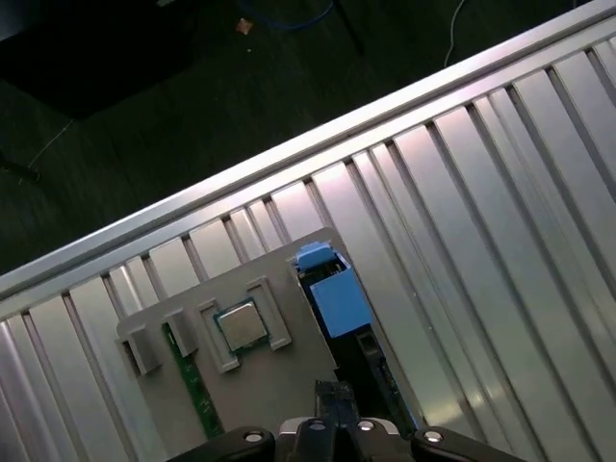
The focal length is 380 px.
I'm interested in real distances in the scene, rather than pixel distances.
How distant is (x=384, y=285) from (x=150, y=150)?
3.285 ft

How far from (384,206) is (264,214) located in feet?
0.343

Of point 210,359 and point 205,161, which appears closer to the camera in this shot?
point 210,359

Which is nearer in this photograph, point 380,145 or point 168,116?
point 380,145

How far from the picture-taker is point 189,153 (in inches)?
43.99

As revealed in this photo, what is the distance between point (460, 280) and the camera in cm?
32.6

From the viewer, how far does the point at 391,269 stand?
0.326m

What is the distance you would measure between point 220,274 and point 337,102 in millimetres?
920

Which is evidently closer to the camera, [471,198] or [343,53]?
[471,198]

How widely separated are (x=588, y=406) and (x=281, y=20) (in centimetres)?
119.7

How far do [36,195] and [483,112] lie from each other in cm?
125.2

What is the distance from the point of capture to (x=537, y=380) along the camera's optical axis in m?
0.319

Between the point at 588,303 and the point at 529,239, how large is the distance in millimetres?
73

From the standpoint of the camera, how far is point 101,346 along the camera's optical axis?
0.325 meters

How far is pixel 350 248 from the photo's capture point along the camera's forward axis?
12.91 inches

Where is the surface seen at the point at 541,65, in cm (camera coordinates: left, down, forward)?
(-20.9, -15.1, 33.7)

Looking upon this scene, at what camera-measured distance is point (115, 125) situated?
1.130m

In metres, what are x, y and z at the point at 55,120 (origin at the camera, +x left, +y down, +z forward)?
(0.764, -0.346, 1.137)

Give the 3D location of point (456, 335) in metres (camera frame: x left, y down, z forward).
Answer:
(-0.127, 0.086, 0.324)

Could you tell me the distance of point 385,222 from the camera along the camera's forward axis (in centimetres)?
32.9

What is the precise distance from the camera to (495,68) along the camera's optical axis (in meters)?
0.343
